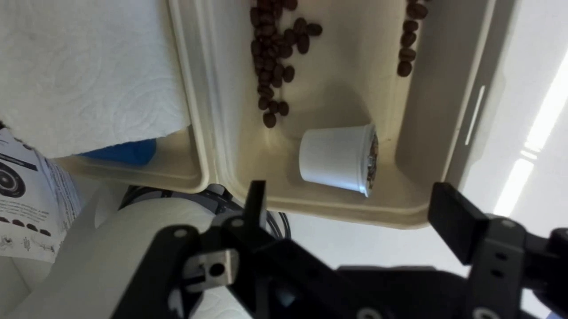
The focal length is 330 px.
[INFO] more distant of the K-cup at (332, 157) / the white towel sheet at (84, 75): The K-cup
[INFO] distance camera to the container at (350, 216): 8.7 inches
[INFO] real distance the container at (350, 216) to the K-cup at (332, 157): 1.8 inches
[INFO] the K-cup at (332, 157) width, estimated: 2.0 inches
